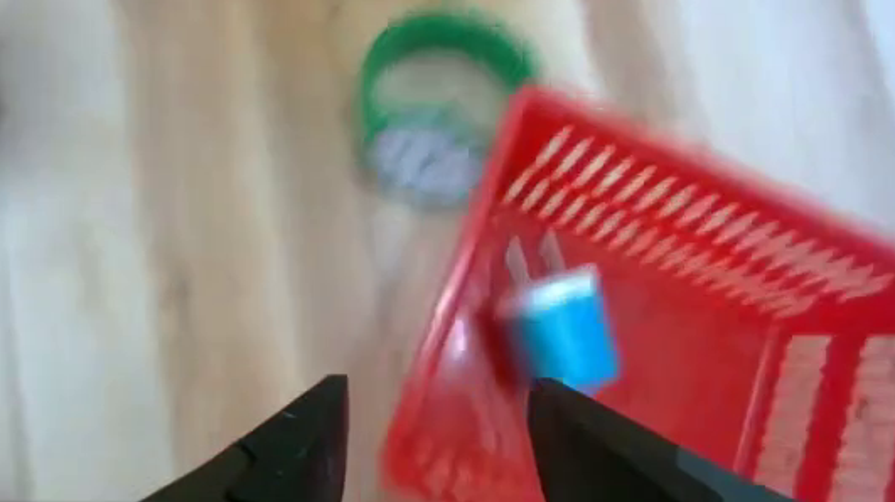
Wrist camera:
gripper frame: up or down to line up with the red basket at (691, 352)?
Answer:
Go down.
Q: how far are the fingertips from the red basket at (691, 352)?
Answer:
Distance is 14.1 centimeters.
